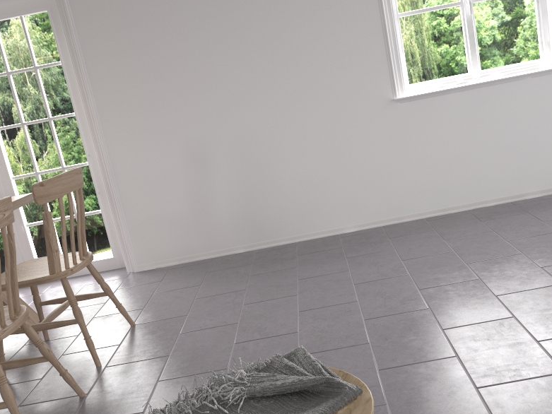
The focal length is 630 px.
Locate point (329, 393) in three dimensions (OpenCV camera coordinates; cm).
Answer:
(11, 39, 130)

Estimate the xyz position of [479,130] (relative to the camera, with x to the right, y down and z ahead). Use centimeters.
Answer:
(140, -53, 425)

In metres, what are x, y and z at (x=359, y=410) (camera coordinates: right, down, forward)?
(0.16, 0.40, 1.22)

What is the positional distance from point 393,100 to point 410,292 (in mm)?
1644

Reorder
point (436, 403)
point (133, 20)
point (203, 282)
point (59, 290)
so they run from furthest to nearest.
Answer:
point (59, 290), point (133, 20), point (203, 282), point (436, 403)

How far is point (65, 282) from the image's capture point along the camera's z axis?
2.99 meters

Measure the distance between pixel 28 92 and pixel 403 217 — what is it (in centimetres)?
279

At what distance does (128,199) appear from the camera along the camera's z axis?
4426mm

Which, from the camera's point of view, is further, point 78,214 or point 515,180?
point 515,180

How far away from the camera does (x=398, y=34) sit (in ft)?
14.1

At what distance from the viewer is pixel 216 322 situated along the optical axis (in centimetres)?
320

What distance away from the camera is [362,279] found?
11.1 ft

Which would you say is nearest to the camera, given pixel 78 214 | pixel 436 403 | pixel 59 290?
pixel 436 403

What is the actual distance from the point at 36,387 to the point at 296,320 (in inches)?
48.0

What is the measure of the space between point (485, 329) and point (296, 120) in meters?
2.20

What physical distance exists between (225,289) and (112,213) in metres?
1.23

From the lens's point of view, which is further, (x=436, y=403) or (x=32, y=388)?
(x=32, y=388)

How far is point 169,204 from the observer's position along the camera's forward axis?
4.42m

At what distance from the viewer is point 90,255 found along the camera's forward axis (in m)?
3.19

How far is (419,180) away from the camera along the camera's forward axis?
4335 mm

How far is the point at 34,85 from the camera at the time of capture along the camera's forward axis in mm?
4498

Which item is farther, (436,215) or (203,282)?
(436,215)

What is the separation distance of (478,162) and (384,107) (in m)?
0.77
